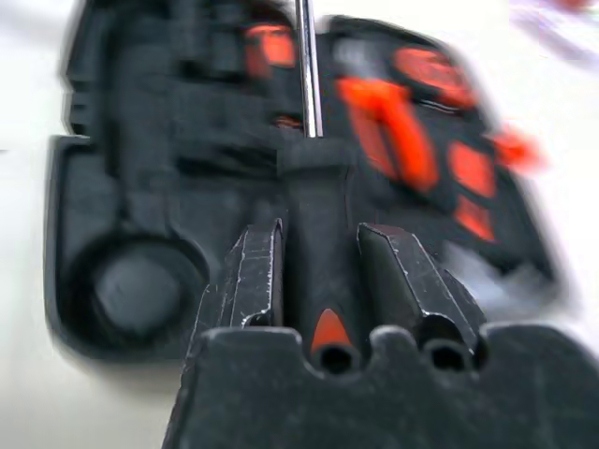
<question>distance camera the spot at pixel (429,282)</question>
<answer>65 millimeters</answer>
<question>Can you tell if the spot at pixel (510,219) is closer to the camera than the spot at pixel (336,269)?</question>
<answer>nope</answer>
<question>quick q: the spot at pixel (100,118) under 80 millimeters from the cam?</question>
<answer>nope</answer>
